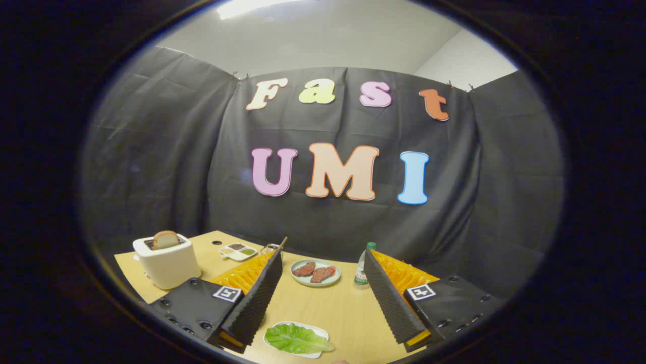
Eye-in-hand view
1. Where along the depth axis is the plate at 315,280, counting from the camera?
54.7 cm
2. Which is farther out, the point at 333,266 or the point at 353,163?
the point at 353,163
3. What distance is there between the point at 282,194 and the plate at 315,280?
55.5 cm
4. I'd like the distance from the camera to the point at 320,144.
84.5 cm
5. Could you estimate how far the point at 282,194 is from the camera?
90.6 cm
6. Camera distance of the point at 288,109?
88.3 cm
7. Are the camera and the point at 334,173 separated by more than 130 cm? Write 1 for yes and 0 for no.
0
